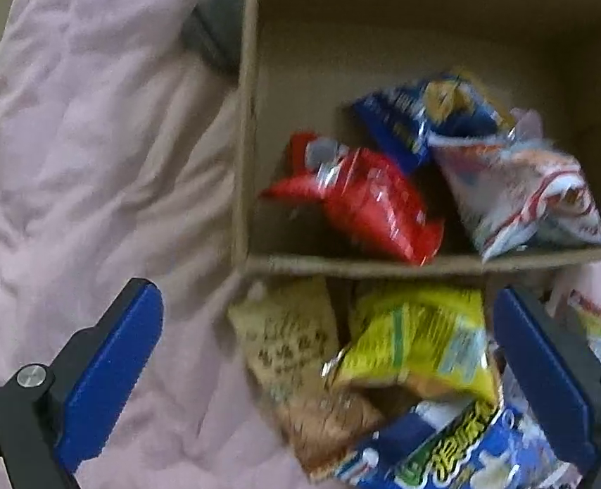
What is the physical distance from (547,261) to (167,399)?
222mm

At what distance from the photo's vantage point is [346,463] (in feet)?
0.707

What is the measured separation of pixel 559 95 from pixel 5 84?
0.456 meters

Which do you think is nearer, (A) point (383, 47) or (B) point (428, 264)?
(B) point (428, 264)

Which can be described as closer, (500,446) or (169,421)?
(500,446)

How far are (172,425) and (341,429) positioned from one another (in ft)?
0.309

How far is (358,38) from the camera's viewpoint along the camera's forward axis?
0.290 m

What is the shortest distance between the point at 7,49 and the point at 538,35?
432mm

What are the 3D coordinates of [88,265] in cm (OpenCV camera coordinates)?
(-13.1, 1.7, 24.7)

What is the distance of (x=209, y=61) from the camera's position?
310 millimetres

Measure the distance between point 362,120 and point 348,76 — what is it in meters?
0.034

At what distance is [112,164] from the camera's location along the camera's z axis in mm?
279

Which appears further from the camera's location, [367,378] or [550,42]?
[550,42]

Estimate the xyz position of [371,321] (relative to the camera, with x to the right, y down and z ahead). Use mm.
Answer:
(35, 39, 212)

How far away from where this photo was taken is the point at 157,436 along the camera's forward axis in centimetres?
22.6

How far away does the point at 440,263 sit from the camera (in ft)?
0.661

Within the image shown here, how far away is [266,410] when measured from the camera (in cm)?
23.5

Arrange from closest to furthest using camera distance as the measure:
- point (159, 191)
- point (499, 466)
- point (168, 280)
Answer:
point (499, 466)
point (168, 280)
point (159, 191)

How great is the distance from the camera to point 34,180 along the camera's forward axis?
267mm

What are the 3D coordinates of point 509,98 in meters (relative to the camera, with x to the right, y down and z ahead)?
(0.165, -0.111, 0.300)

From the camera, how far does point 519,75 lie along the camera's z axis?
0.990ft

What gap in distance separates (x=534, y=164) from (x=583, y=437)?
7.82 inches

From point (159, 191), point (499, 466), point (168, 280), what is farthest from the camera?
point (159, 191)
